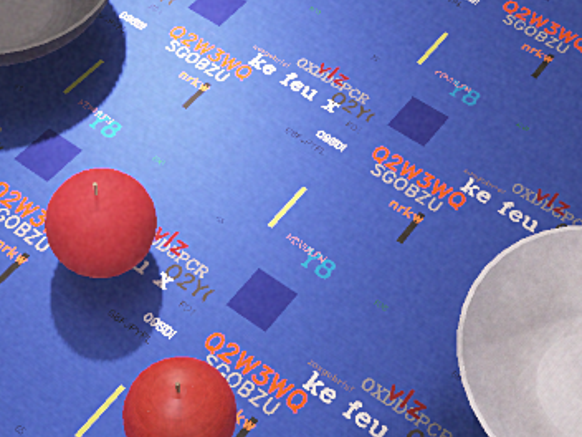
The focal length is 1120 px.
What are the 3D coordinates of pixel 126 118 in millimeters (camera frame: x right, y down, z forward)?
(-120, -73, 817)

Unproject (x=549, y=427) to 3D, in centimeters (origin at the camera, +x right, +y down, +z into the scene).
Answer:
(15.8, 12.7, 69.2)

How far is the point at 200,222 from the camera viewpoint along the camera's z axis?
30.30 inches

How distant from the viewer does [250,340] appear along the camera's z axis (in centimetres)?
72.2

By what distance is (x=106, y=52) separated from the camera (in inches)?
33.54

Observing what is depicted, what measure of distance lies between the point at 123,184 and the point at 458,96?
0.908 feet

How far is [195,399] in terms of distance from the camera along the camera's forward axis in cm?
63.3

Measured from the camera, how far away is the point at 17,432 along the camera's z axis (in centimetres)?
68.1

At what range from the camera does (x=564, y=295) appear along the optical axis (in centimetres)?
73.6

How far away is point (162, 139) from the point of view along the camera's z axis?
808mm

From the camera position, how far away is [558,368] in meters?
0.715

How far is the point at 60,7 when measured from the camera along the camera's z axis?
869mm

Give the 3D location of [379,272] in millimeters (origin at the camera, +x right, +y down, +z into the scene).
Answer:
(59, 36, 754)
